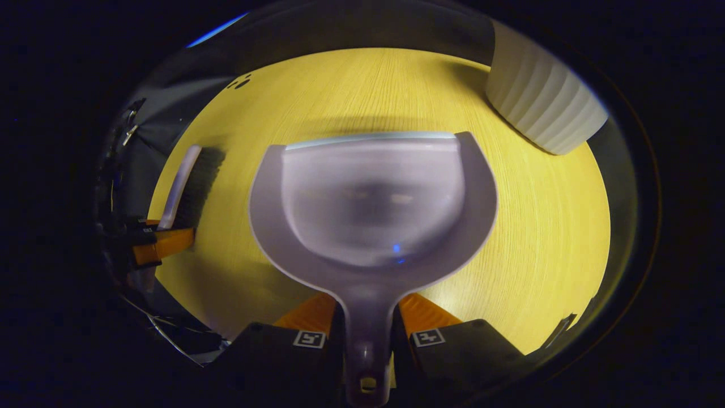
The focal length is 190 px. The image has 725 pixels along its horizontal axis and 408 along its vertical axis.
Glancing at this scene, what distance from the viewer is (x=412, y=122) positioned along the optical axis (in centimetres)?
18.5

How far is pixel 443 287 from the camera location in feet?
0.464

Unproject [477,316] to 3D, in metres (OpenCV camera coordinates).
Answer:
(0.118, 0.127, 0.128)

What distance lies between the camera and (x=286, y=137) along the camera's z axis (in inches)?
7.88

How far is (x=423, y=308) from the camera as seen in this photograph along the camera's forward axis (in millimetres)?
93

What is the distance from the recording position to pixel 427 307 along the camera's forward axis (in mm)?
93

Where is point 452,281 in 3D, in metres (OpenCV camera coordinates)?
(0.083, 0.077, 0.142)

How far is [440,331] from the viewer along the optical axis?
60 mm

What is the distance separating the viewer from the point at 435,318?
0.080 metres

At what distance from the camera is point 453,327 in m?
0.060

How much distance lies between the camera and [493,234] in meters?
0.146

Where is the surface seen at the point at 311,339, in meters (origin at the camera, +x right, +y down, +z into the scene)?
(-0.023, 0.067, 0.059)
